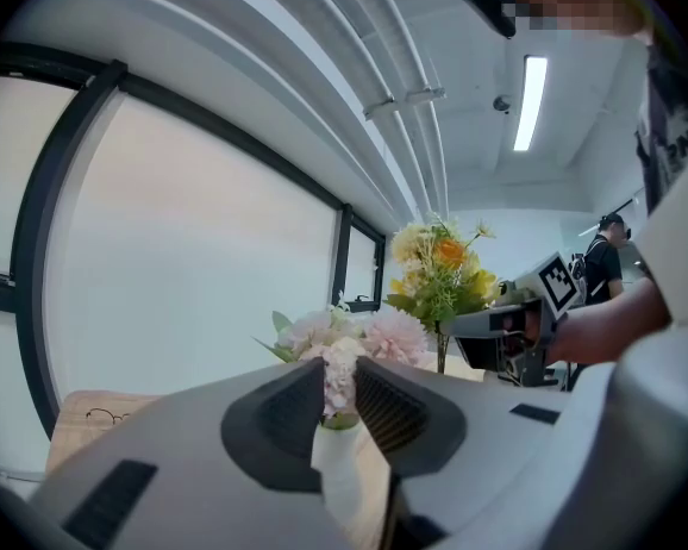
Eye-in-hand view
1. Looking at this photo, what's the depth of the spot at 288,304? (in metres) A rough figure will do.
1.1 meters
2. Which is closest to the camera between the spot at 386,248 and the spot at 407,232?
the spot at 407,232
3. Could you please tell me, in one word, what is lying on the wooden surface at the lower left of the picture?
Glasses
4. checking depth order, the spot at 480,135 or the spot at 452,199 nearer the camera?
the spot at 480,135
5. Check whether the spot at 369,255 lies at a greater depth than the pink flowers at 339,373.
yes
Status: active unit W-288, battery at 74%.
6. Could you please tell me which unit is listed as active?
The active unit is W-288.
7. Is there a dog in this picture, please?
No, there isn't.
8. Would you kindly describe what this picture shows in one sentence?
A gripper is close to a bunch of pale pink flowers in a white room with large windows, while a yellow and orange bouquet, another gripper device and a person in dark clothes with a cap can be seen to the right.
